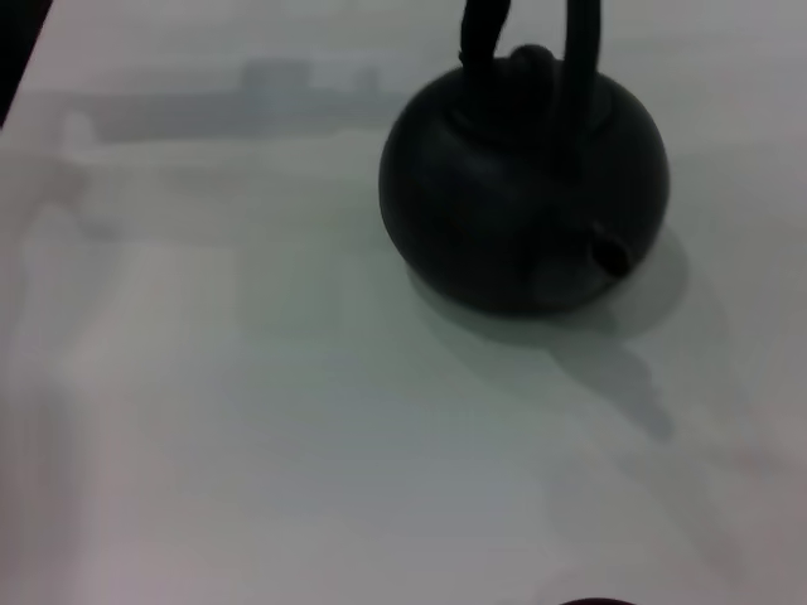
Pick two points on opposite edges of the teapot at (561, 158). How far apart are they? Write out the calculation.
True size ~ 12.2 cm
Opposite edges: (381, 158), (666, 158)
Apparent size = 666 - 381 = 285 px
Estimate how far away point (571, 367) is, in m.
0.330
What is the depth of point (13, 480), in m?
0.299
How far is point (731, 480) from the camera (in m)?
0.291
